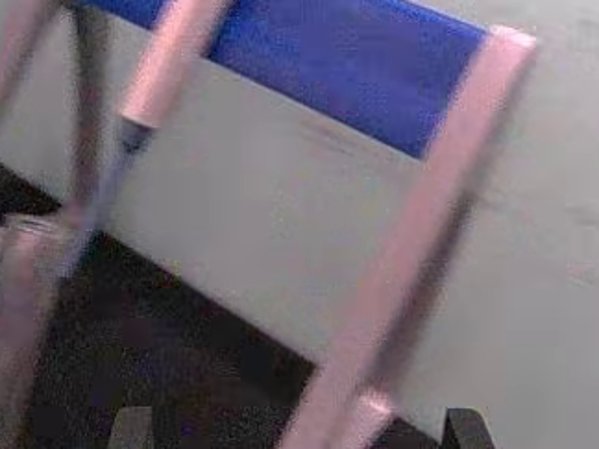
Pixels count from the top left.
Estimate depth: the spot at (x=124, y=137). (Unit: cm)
38.6 centimeters
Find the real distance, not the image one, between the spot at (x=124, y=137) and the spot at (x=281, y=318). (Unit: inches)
8.8 inches
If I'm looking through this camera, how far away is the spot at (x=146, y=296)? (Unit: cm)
54.7 centimeters
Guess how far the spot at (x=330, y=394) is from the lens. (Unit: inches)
14.2 inches
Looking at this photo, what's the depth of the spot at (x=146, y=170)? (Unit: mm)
589 millimeters
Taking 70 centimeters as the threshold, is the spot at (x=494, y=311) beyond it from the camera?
No
